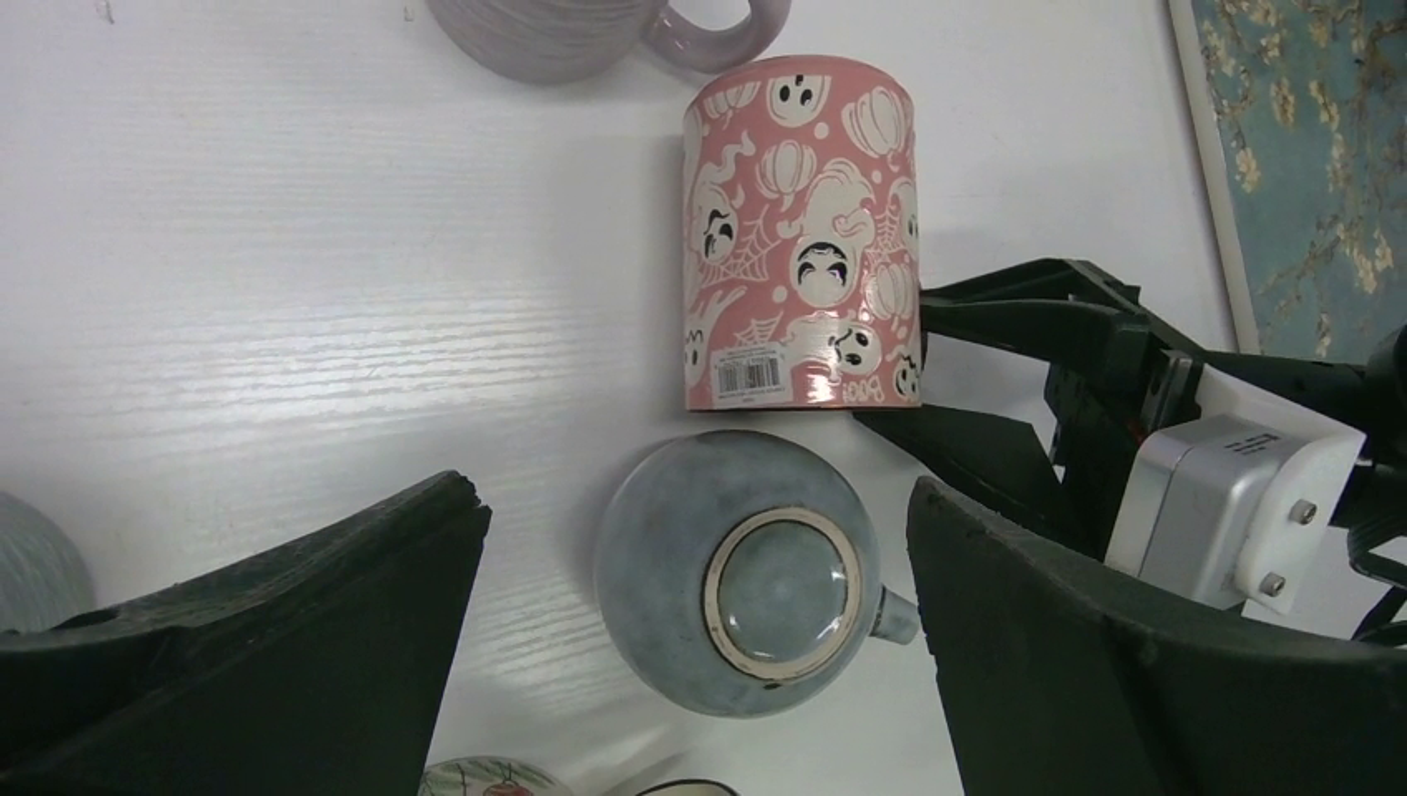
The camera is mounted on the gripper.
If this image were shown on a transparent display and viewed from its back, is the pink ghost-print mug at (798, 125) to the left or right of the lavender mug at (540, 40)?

left

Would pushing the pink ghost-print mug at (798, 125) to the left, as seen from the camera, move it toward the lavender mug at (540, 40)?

yes

